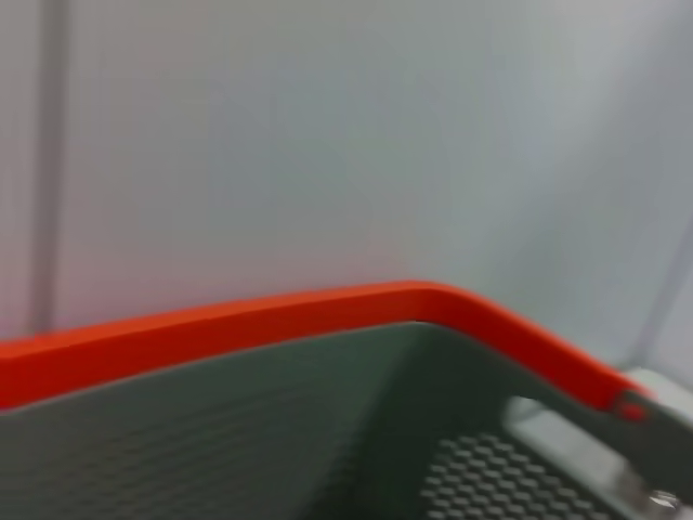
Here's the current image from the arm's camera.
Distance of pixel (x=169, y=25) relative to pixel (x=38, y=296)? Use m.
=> 0.114
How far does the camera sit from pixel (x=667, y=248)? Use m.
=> 0.749
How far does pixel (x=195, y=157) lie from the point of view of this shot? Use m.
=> 0.276
